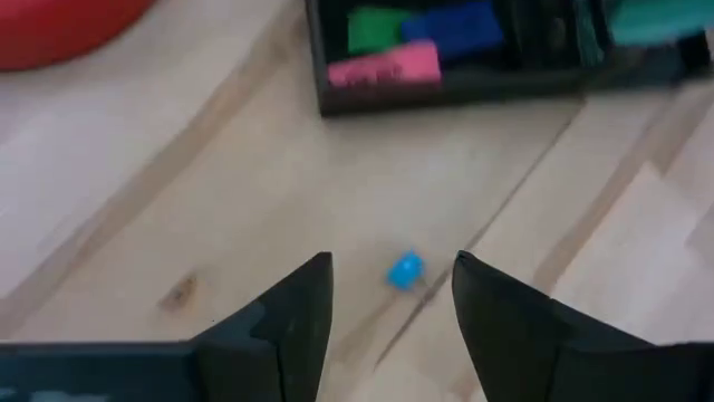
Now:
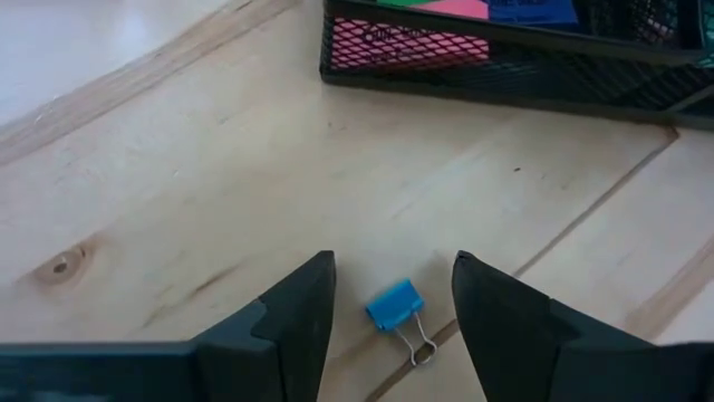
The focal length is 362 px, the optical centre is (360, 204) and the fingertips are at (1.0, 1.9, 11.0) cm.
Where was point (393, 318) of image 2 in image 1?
[405, 278]
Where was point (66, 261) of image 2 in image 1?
[181, 290]
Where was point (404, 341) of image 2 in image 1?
[415, 291]
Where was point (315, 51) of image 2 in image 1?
[310, 95]
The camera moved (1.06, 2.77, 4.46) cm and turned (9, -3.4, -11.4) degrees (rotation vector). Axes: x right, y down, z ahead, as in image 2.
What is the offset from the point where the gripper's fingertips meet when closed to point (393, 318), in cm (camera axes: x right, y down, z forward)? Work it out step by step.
Same point in image 1: (405, 278)
Lens distortion: small
With the camera's turn undone = (405, 278) rotated by (-9, 3.4, 11.4) degrees = (407, 351)
Disparity in y = 351 - 318 = 33 px
Pixels from centre = 351 - 204 = 147 px
Depth = (focal length · move down - pixels from centre · move ahead) / disparity = (362 · 2.77 - 147 · 4.46) / 33 = (1002.74 - 655.62) / 33 = 347.12 / 33 = 10.5 cm
Right of the camera = (x - centre x) · depth / focal length = (393 - 360) · 10.5 / 362 = 1.0 cm
Down from the camera = (y - centre y) · depth / focal length = (318 - 204) · 10.5 / 362 = 3.3 cm
Offset = (right, down, depth) - fingertips = (1.0, 3.3, 10.5) - (1.0, 1.9, 11.0) = (0.0, 1.4, -0.5) cm
Would closing now pinch that exact spot? maybe
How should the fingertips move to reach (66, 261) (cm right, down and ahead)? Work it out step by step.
Same point in image 1: (181, 290)
Lens distortion: small
With the camera's turn undone = (181, 290) rotated by (-9, 3.4, 11.4) degrees = (181, 313)
Disparity in x = 181 - 66 = 115 px
Pixels from centre = 181 - 360 = -179 px
Depth = (focal length · move right - pixels from centre · move ahead) / disparity = (362 · 1.06 - (-179) · 4.46) / 115 = (383.72 - (-798.34)) / 115 = 1182.06 / 115 = 10.3 cm
Right of the camera = (x - centre x) · depth / focal length = (66 - 360) · 10.3 / 362 = -8.4 cm
Down from the camera = (y - centre y) · depth / focal length = (261 - 204) · 10.3 / 362 = 1.6 cm
Offset = (right, down, depth) - fingertips = (-8.4, 1.6, 10.3) - (1.0, 1.9, 11.0) = (-9.4, -0.3, -0.7) cm
Would closing now pinch that exact spot? no
